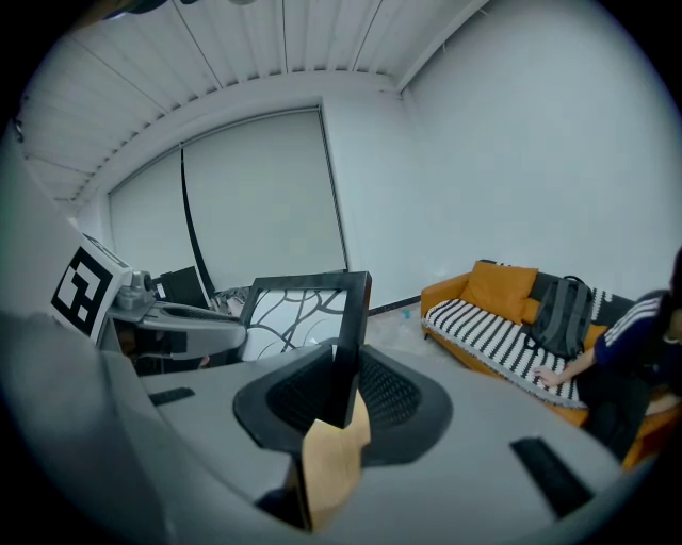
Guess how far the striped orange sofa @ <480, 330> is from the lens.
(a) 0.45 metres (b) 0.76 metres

b

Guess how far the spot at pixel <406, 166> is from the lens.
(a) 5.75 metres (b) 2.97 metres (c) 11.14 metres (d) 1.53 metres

d

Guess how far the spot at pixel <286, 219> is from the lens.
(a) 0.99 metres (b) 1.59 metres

b

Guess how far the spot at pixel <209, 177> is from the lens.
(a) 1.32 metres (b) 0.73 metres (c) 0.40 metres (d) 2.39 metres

a

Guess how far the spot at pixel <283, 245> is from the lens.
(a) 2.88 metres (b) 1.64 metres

b

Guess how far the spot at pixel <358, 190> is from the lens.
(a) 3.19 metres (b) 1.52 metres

b

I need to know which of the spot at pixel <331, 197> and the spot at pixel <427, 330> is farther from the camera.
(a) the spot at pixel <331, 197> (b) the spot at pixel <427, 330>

a

